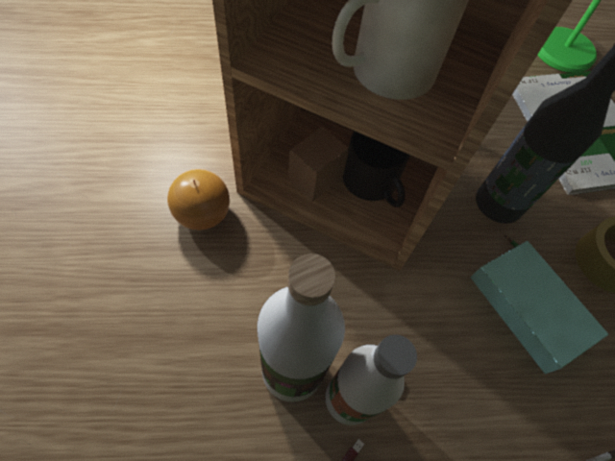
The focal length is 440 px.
Find the distance between the mug at (x=372, y=178) and the camera.
1. 61.0 centimeters 2. 122.0 centimeters
=> 1. 61.0 centimeters
Find the distance between the spot at pixel (x=352, y=215) and the camera.
1. 64.6 centimeters 2. 34.2 centimeters
=> 1. 64.6 centimeters
Find the distance between the spot at pixel (x=471, y=60) and the camera.
1. 156.9 centimeters 2. 87.1 centimeters 3. 282.8 centimeters 4. 48.3 centimeters
=> 4. 48.3 centimeters
Find the distance between the plug at (x=353, y=451) and the camera.
1. 102.2 centimeters 2. 50.0 centimeters 3. 71.4 centimeters
=> 2. 50.0 centimeters
Find the distance between the spot at pixel (x=279, y=330) and the camera.
1. 75.6 centimeters 2. 34.9 centimeters
=> 2. 34.9 centimeters
Find the distance between the box at (x=538, y=307) and the camera.
1. 57.0 centimeters 2. 403.7 centimeters 3. 210.2 centimeters 4. 109.5 centimeters
=> 1. 57.0 centimeters
Which is farther from the spot the photo was taken from, the spot at pixel (x=170, y=244) or the spot at pixel (x=98, y=405)?
1. the spot at pixel (x=98, y=405) 2. the spot at pixel (x=170, y=244)
=> 2. the spot at pixel (x=170, y=244)
